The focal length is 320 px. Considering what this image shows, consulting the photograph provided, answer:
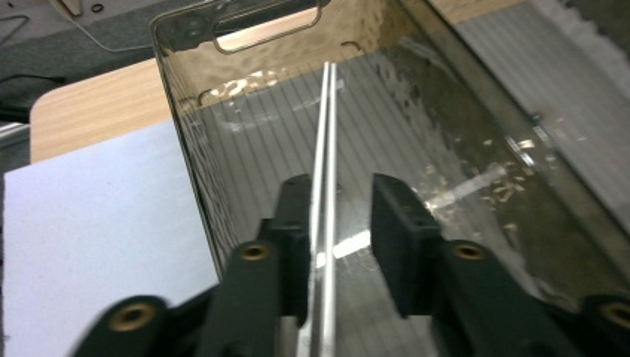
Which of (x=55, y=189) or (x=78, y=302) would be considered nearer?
(x=78, y=302)

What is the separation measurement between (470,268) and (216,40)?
9.23 inches

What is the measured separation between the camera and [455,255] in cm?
7.0

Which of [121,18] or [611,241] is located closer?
[611,241]

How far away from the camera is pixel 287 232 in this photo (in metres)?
0.078

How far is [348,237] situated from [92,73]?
51.42 inches

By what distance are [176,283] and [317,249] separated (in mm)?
95

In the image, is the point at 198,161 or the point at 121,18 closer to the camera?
the point at 198,161

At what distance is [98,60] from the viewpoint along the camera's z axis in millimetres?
1172

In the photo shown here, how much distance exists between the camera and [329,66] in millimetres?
275

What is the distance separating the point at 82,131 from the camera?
0.287 m

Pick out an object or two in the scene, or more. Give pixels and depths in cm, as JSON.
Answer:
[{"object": "silver chopsticks", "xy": [327, 127], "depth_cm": 24.8}]

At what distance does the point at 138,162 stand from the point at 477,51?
0.295 m

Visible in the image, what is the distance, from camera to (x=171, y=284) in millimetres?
210

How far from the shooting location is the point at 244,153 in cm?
24.5

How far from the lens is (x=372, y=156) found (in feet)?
0.784

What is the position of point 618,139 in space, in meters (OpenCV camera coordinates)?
(0.224, -0.029, 0.236)

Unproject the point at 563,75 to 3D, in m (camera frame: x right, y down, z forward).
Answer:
(0.204, -0.085, 0.262)
